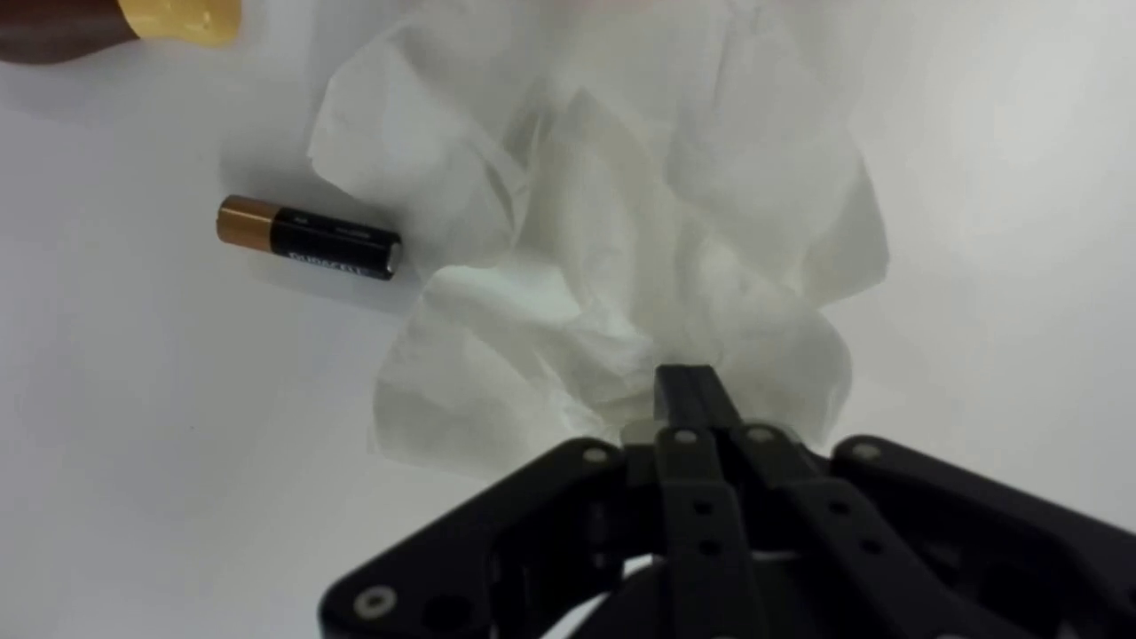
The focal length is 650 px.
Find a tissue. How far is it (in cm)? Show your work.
Location: (611, 275)
Opposite edges: (410, 244), (876, 197)
Size in the image = sqrt((876 - 410)**2 + (244 - 197)**2) = 468 px
True size ~ 12.1 cm
Distance = focal length * true size / size in the image = 650 * 12.1 / 468 = 16.8 cm
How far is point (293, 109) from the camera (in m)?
0.174
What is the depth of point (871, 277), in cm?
16.2
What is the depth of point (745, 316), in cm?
16.0
